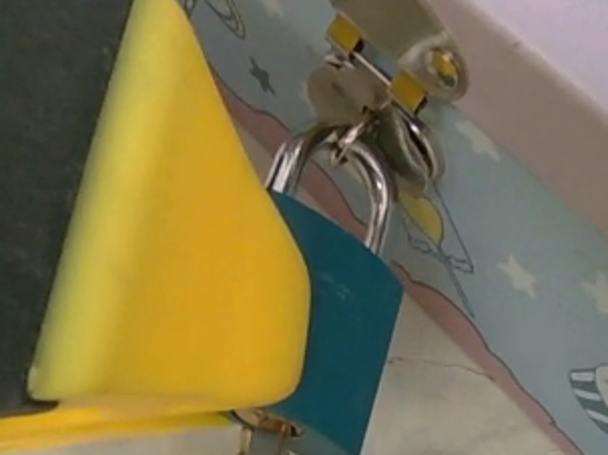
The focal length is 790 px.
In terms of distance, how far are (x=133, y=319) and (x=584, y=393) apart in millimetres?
86

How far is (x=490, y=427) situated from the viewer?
0.129 metres

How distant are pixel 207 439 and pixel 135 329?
0.266 feet

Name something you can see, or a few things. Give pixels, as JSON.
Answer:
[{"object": "hasp", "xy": [384, 19]}, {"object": "tin", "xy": [564, 109]}]

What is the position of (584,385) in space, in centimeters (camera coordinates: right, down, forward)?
(4.0, 2.3, 11.6)

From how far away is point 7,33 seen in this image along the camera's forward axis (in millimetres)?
52

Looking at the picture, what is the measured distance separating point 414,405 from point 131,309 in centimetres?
8.8

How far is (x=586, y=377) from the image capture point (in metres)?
0.114

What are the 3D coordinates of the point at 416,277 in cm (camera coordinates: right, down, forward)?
(1.8, 0.8, 12.9)

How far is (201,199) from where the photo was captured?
0.062 meters

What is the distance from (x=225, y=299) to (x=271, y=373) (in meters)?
0.013

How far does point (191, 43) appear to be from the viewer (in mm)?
62

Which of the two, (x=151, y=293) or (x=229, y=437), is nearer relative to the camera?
(x=151, y=293)

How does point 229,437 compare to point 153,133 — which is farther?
point 229,437

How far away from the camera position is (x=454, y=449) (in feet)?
0.418

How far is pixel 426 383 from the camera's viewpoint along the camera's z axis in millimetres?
132

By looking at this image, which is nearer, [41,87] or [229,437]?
[41,87]

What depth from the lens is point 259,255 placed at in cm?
7.3
